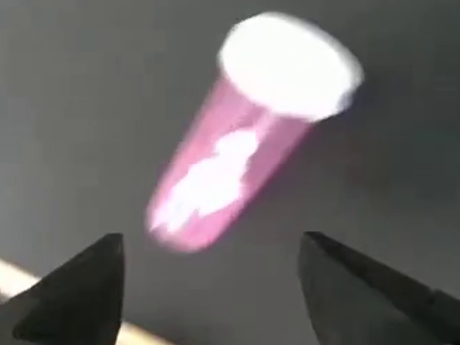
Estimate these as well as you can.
To bring the tool in line with the pink bottle, nudge it right.
In the gripper's camera frame, the direction toward the pink bottle is up.
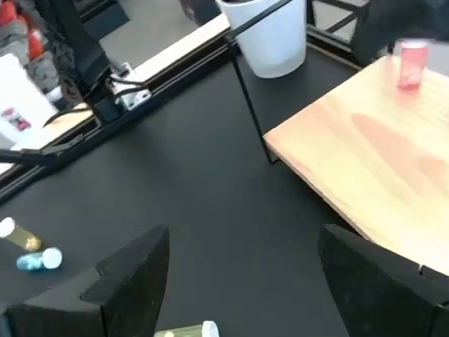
To bring the tool in line with the white cap at (209, 328), nudge it left.
In the gripper's camera frame, the direction toward the white cap at (209, 328) is down.
